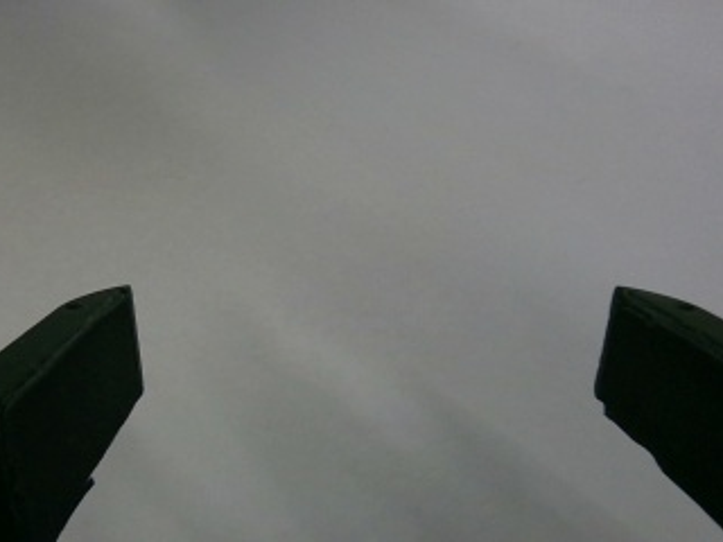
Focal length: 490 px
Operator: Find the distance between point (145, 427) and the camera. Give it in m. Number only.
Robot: 0.122
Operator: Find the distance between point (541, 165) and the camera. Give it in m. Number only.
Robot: 0.201
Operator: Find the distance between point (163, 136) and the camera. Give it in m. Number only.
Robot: 0.190
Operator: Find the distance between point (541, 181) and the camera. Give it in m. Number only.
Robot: 0.194
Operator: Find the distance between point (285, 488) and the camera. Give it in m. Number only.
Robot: 0.117
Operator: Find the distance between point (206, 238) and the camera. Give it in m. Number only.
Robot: 0.161
